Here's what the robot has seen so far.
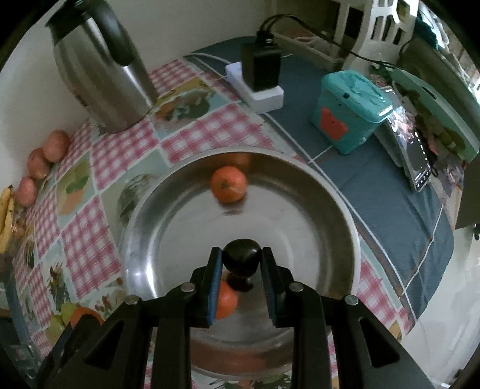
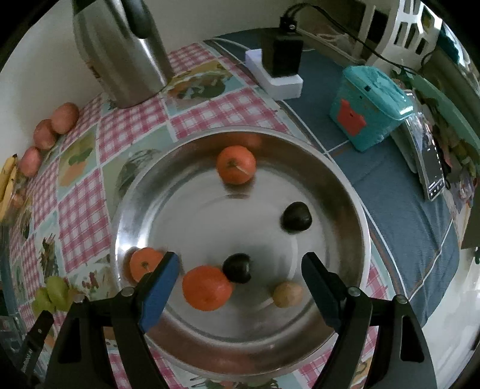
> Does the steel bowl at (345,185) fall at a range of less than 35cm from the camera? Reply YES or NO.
YES
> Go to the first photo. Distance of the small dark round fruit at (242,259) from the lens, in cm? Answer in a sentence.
The distance from the camera to the small dark round fruit at (242,259) is 11.6cm.
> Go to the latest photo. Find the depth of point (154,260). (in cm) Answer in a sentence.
The depth of point (154,260) is 14.5cm.
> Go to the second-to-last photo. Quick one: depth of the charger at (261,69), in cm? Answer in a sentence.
The charger at (261,69) appears at a camera distance of 17.8cm.
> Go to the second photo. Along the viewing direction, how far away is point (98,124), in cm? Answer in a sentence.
The image puts point (98,124) at a depth of 24.1cm.
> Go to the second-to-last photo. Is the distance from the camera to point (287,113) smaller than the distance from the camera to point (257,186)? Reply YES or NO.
NO
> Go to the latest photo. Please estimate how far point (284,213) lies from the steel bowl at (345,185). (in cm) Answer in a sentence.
Measured point to point, point (284,213) and the steel bowl at (345,185) are 6.2cm apart.
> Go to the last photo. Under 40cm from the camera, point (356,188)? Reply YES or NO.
YES
